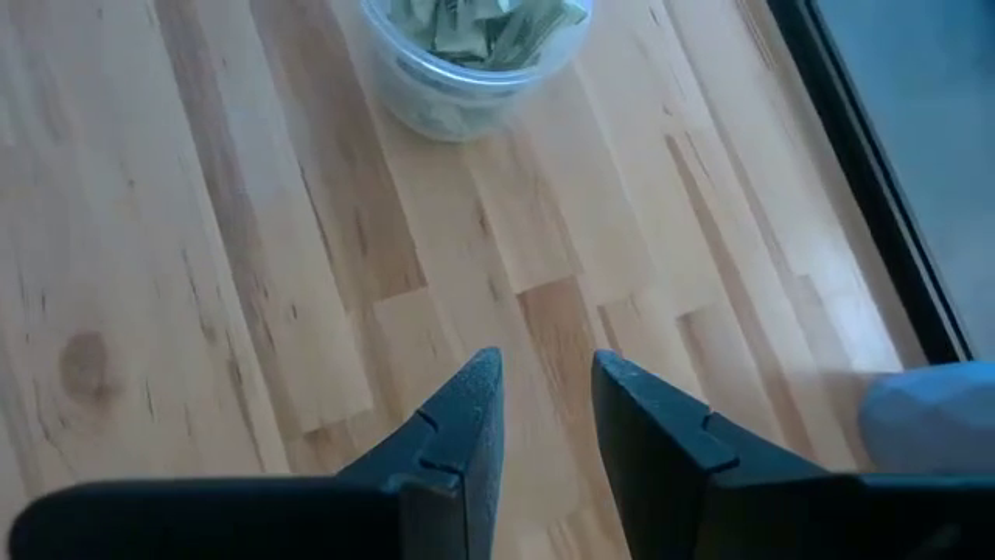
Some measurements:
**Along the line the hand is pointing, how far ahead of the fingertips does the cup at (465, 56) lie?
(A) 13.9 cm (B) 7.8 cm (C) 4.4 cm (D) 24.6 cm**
(A)

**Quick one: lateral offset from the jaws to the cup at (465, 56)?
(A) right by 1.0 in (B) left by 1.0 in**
(B)

